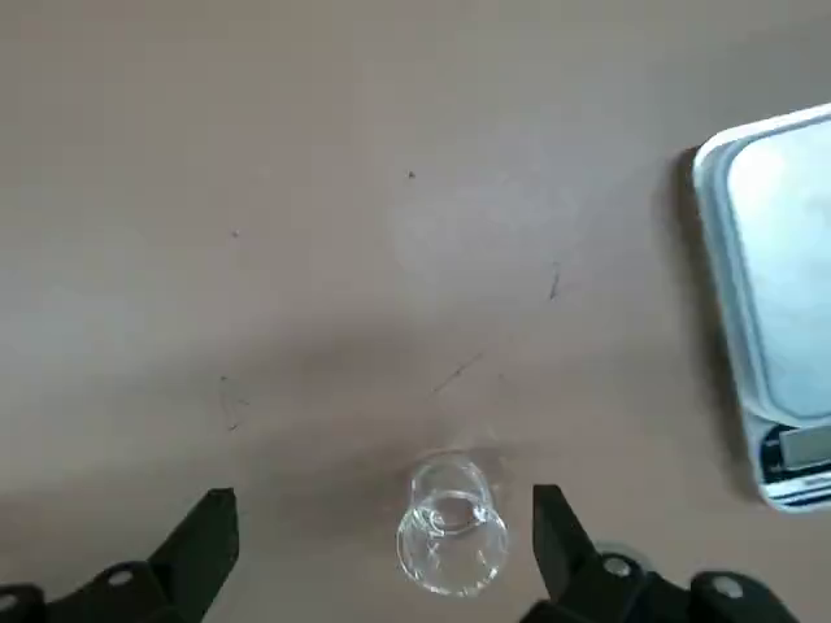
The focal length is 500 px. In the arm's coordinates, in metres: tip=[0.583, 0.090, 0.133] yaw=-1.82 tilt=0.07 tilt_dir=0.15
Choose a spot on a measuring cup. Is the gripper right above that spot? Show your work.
Measuring cup: at (451, 536)
Spot straight below the gripper: (409, 399)
Error right in the image: about 0.024 m
Error up in the image: about -0.079 m
Image right, in the arm's axes = (cos(yaw), sin(yaw)) = (cos(-1.82), sin(-1.82)) = (-0.247, -0.969)
Image up, in the arm's axes = (-sin(yaw), cos(yaw)) = (0.969, -0.247)
Move = error right * image right + error up * image up = 0.024 * (-0.247, -0.969) + (-0.079) * (0.969, -0.247) = (-0.082, -0.004) m
Target = tip + move = (0.583, 0.090) + (-0.082, -0.004) = (0.501, 0.086) m
Distance to move = sqrt((-0.082)^2 + (-0.004)^2) = 0.082 m
Lined up (within 0.02 m)? 0.082 >= 0.02, so no
